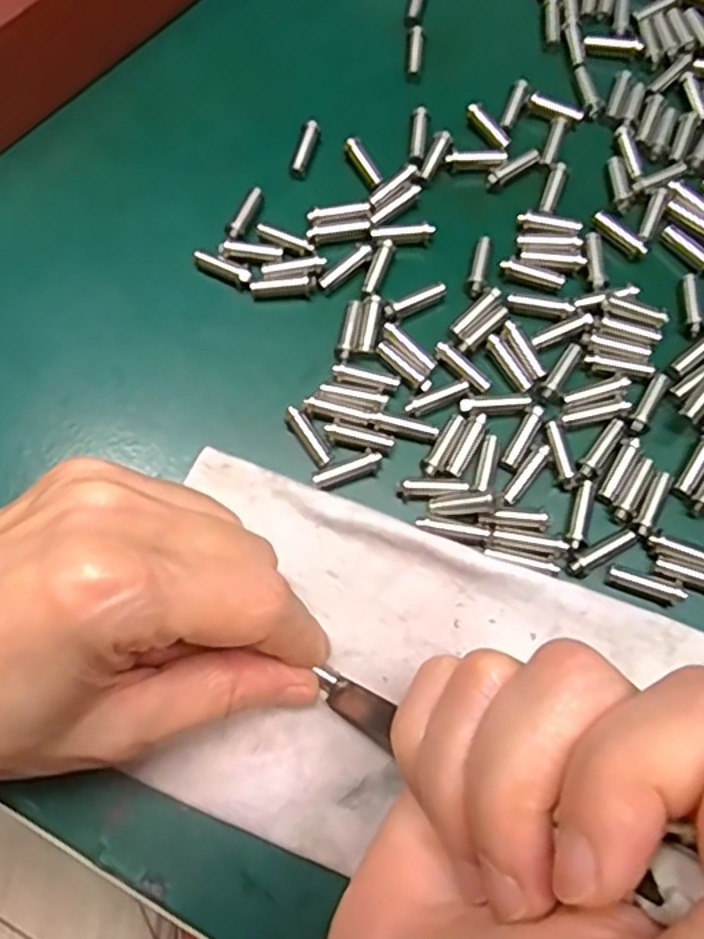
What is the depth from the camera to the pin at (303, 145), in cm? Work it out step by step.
Edge pixels: (315, 120), (295, 178)
True size across the line of sight ≈ 2.1 cm
Size in pixels = sqrt((315 - 295)^2 + (178 - 120)^2) = 61 px
Focal length ≈ 750 px
Depth = focal length * true size / size in pixels = 750 * 2.1 / 61 = 25.8 cm
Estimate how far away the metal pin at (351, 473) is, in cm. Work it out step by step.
Edge pixels: (312, 484), (382, 459)
True size across the line of sight ≈ 2.2 cm
Size in pixels = sqrt((382 - 312)^2 + (484 - 459)^2) = 74 px
Depth = focal length * true size / size in pixels = 750 * 2.2 / 74 = 22.3 cm
